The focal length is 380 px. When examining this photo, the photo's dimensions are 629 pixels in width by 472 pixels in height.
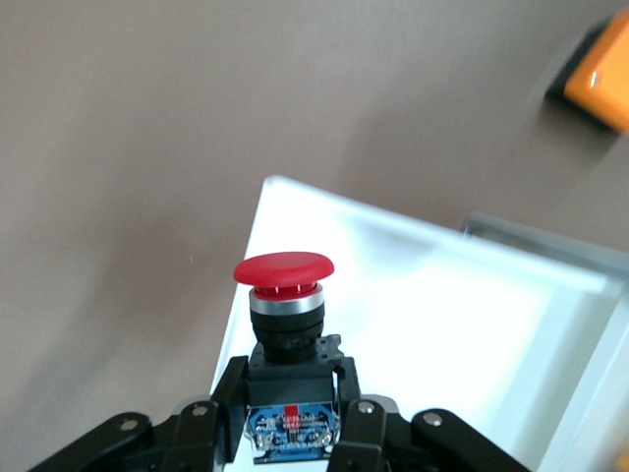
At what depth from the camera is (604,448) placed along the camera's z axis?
1.264 feet

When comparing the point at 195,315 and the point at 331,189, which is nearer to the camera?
the point at 331,189

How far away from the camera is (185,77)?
0.378 metres

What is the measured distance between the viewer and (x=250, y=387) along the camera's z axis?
14.1 centimetres

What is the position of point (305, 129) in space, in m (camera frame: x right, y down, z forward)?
(-0.012, -0.110, 0.387)

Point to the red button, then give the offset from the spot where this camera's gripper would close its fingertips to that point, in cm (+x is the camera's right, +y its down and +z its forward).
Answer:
(282, 270), offset (-0.2, -4.7, -2.1)

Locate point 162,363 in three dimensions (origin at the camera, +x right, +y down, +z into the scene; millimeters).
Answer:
(-183, 149, 448)

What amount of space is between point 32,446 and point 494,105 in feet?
2.204

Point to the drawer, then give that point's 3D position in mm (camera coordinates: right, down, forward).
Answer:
(442, 325), at (105, 74, 316)

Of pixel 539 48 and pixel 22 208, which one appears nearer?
pixel 539 48

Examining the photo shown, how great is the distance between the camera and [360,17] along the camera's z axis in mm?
362

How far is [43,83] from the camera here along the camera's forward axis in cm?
38.2

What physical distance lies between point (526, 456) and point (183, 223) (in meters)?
0.406

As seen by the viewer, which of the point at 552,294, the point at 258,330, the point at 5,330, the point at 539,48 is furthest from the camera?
the point at 5,330

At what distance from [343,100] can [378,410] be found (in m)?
0.326

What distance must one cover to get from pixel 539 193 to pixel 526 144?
0.175ft

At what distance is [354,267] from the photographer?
1.019 feet

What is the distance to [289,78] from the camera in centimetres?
37.6

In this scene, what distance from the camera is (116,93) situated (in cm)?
38.3
